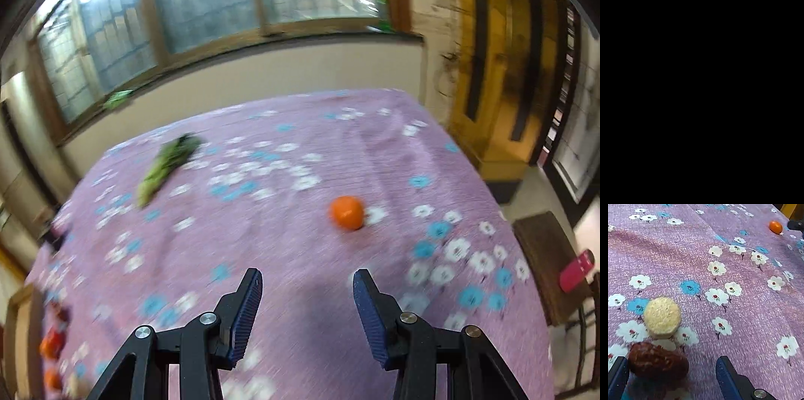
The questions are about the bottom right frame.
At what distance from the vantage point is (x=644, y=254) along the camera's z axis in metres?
0.193

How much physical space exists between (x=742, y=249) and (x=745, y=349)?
147mm

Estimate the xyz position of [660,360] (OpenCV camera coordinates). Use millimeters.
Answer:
(-30, 39, 110)

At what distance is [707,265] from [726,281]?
0.093 feet

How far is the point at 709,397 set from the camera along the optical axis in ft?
0.405

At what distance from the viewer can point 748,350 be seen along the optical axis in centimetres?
16.2

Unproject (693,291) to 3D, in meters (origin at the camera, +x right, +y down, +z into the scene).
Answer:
(-0.013, -0.011, 0.181)

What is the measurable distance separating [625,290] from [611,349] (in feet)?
0.204

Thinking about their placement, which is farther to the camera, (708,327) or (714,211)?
(714,211)

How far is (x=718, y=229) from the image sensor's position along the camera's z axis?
286 mm

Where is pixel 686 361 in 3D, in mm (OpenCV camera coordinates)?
(-13, 43, 121)

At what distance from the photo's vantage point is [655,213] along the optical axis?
267mm

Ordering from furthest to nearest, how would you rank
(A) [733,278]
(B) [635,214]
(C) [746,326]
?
1. (B) [635,214]
2. (A) [733,278]
3. (C) [746,326]

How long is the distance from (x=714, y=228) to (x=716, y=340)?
0.207m

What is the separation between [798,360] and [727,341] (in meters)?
0.078

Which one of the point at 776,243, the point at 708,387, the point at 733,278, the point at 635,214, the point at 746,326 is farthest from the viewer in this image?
the point at 776,243

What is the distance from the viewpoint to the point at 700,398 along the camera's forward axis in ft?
0.396

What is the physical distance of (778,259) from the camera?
294mm

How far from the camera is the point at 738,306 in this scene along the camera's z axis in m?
0.190

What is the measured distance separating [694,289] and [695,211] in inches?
8.00

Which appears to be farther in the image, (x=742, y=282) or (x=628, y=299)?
(x=742, y=282)

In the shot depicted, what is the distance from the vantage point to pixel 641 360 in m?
0.105
